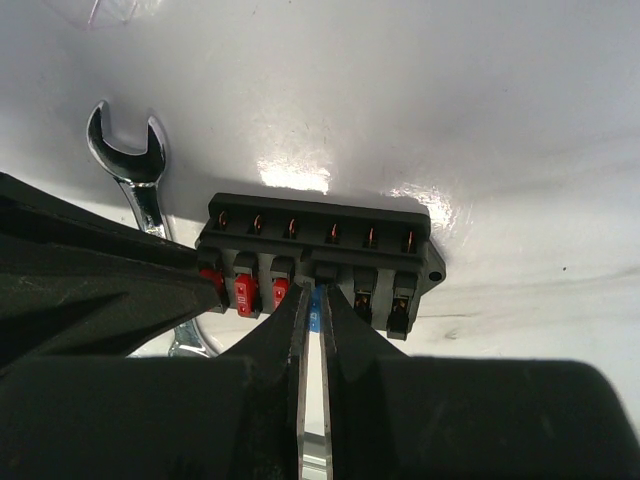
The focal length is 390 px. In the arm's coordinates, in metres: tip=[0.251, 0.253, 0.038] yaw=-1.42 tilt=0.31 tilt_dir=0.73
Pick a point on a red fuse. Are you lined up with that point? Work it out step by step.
Red fuse: pixel (245, 285)
Where the gripper would land: (312, 274)
Error right in the picture ≈ -0.026 m
Error up in the picture ≈ -0.003 m
Picture right, in the arm's axes = (cos(yaw), sin(yaw)) = (cos(-1.42), sin(-1.42)) = (0.150, -0.989)
Picture up, in the arm's axes = (-sin(yaw), cos(yaw)) = (0.989, 0.150)
Move = error right × picture right + error up × picture up = -0.026 × (0.150, -0.989) + (-0.003) × (0.989, 0.150) = (-0.007, 0.025) m
Goal = tip + move = (0.251, 0.253) + (-0.007, 0.025) = (0.244, 0.278) m
Length of the move = √((-0.007)² + 0.025²) = 0.026 m
Lined up (within 0.02 m)? 0.026 ≥ 0.02, so no
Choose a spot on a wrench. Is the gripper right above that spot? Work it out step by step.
Wrench: pixel (136, 170)
Where the gripper would land: (312, 274)
Error right in the picture ≈ -0.080 m
Error up in the picture ≈ 0.029 m
Picture right, in the arm's axes = (cos(yaw), sin(yaw)) = (cos(-1.42), sin(-1.42)) = (0.150, -0.989)
Picture up, in the arm's axes = (-sin(yaw), cos(yaw)) = (0.989, 0.150)
Move = error right × picture right + error up × picture up = -0.080 × (0.150, -0.989) + 0.029 × (0.989, 0.150) = (0.017, 0.083) m
Goal = tip + move = (0.251, 0.253) + (0.017, 0.083) = (0.268, 0.336) m
Length of the move = √(0.017² + 0.083²) = 0.085 m
Lined up (within 0.02 m)? 0.085 ≥ 0.02, so no
